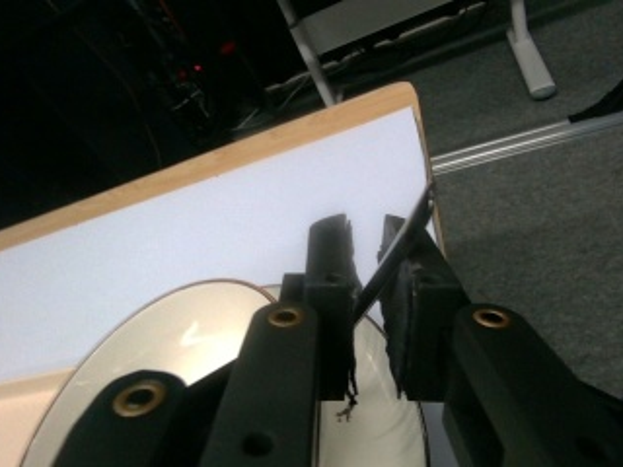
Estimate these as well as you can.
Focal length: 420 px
Is it the spot at pixel (170,176) or the saucer at (152,341) that's farther from the camera? The spot at pixel (170,176) lies farther out.
Given the spot at pixel (460,65) and the spot at pixel (279,55), return the one farther from the camera. The spot at pixel (279,55) lies farther out.
The spot at pixel (148,213): less than 90 centimeters from camera? Yes
Which of these two is further from the camera: the spot at pixel (139,201), the spot at pixel (205,325)? The spot at pixel (139,201) is the farther one.
distance the saucer at (152,341) and the spot at pixel (139,201)
In cm, please. Roughly 36.8 centimeters.
